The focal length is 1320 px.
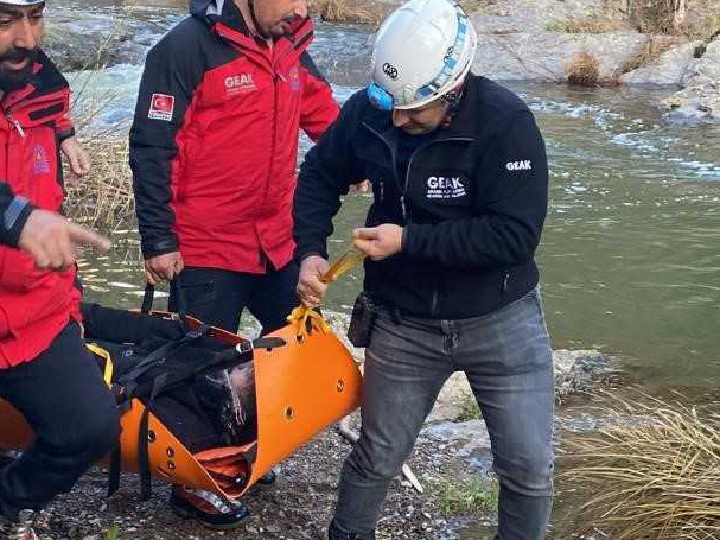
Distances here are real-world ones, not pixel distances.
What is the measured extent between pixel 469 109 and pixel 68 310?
124 centimetres

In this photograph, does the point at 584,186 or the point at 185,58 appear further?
the point at 584,186

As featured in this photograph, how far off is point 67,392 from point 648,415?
2.87 metres

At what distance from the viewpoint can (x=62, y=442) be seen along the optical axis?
3.64 meters

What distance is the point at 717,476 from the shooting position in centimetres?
449

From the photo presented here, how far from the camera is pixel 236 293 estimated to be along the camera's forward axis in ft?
15.9

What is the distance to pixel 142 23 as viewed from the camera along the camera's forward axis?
19023 mm

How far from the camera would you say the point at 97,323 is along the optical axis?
4719 mm

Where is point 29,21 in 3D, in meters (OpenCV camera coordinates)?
(-0.83, -0.62, 3.34)

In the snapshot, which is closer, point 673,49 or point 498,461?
point 498,461

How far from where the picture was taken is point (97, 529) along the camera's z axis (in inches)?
177

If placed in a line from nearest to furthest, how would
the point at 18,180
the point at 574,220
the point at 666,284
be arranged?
the point at 18,180 < the point at 666,284 < the point at 574,220

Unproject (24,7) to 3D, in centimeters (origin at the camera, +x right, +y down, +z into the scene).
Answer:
(-84, -65, 331)

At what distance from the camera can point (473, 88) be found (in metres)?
3.66

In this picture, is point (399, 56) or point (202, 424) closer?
point (399, 56)

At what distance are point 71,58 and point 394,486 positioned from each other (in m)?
9.12

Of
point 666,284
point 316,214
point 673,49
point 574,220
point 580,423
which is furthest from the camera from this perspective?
point 673,49

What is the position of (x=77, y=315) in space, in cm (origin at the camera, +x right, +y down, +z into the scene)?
(-84, 13, 392)

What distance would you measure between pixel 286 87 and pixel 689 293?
4224 millimetres

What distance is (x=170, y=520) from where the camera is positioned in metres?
4.60

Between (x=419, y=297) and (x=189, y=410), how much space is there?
3.36ft

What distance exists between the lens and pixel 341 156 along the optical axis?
4.00m

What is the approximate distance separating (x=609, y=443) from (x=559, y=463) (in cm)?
33
